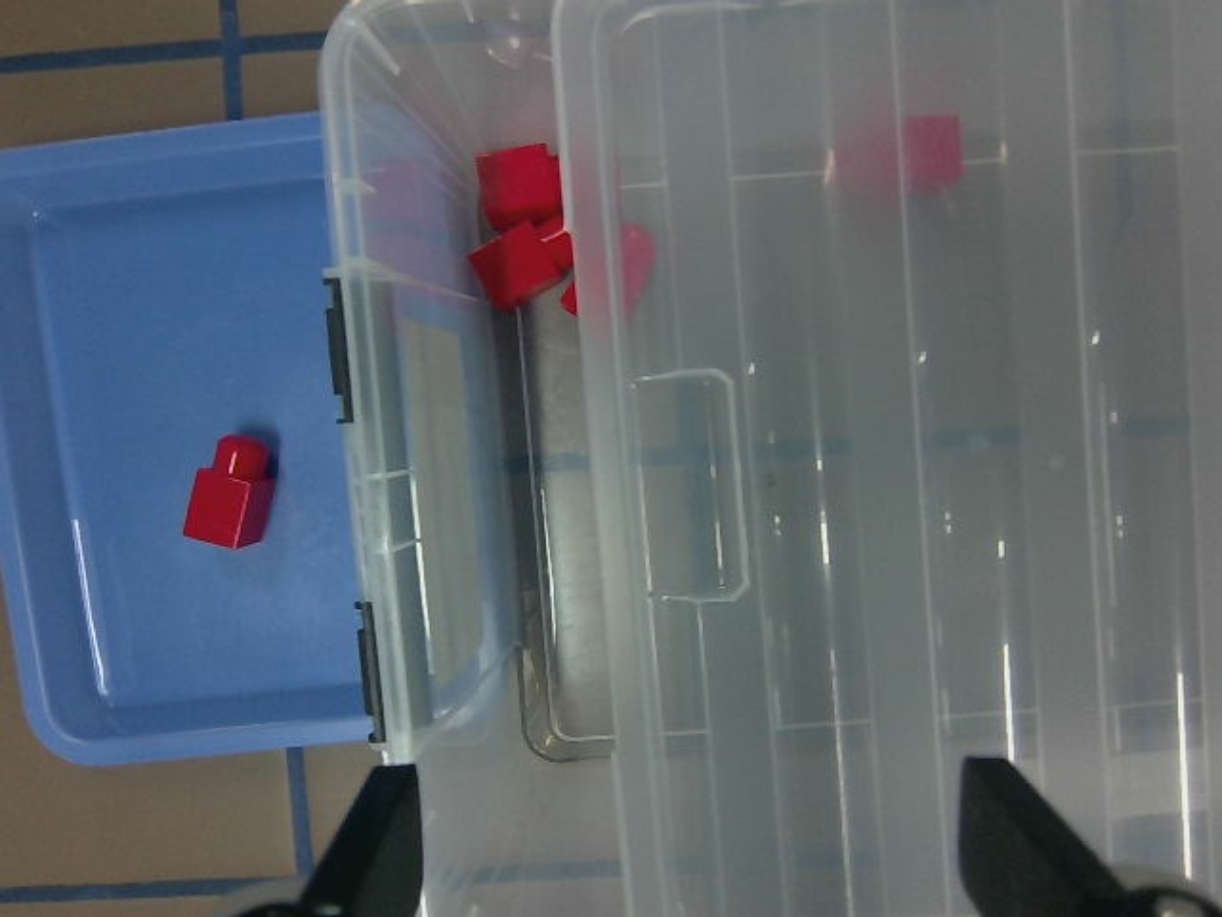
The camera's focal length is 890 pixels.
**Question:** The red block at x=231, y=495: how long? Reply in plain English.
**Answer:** The longest measurement of the red block at x=231, y=495 is around 2.3 in.

